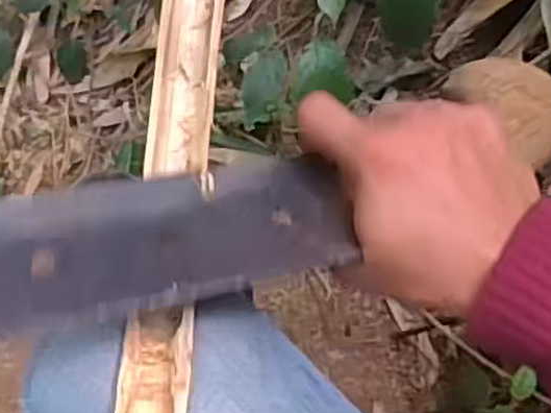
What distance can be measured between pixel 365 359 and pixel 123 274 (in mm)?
504

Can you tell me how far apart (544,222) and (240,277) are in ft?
0.445

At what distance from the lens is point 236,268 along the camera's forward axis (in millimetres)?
333

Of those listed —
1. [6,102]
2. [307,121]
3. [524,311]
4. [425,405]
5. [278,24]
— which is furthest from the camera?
[6,102]

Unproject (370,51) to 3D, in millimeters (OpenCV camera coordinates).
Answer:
(105, -171, 856)

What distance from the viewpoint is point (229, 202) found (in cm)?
35.3

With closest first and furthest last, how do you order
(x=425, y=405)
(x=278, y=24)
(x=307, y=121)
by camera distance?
1. (x=307, y=121)
2. (x=425, y=405)
3. (x=278, y=24)

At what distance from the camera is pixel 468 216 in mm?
338

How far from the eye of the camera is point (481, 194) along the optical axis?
1.130 feet

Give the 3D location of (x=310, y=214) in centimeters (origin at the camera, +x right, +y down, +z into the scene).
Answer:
(1.6, 0.3, 36.3)

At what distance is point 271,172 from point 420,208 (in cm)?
7.7

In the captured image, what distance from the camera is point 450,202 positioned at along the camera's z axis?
0.337 m

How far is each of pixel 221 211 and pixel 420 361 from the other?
0.470 meters

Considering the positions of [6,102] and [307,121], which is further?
[6,102]

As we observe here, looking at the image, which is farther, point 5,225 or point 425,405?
point 425,405

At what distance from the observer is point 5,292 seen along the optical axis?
308 millimetres

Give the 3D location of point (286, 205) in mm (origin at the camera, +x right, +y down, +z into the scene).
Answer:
(5, 0, 360)

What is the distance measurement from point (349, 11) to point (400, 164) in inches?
22.10

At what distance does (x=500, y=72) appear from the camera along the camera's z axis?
44.3 cm

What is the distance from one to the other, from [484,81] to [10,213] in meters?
0.259

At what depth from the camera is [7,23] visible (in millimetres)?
1556

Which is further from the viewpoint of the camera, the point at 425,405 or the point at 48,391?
the point at 425,405

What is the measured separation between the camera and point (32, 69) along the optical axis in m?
1.523
